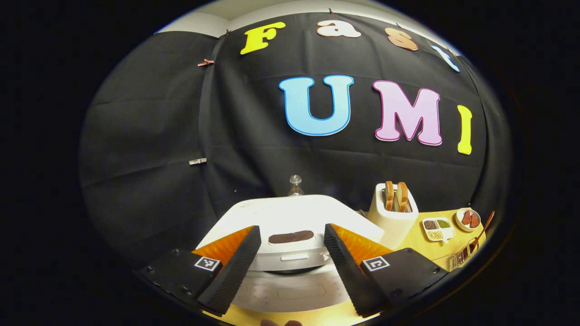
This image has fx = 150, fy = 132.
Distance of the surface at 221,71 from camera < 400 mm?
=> nope
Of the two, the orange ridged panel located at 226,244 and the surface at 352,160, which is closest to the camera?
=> the orange ridged panel located at 226,244
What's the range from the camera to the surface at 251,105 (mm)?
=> 637 mm
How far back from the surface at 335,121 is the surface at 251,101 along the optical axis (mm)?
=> 88 mm
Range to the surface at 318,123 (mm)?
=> 568 mm
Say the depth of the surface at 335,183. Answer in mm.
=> 616 mm
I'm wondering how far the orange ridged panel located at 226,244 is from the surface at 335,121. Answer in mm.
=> 575 mm
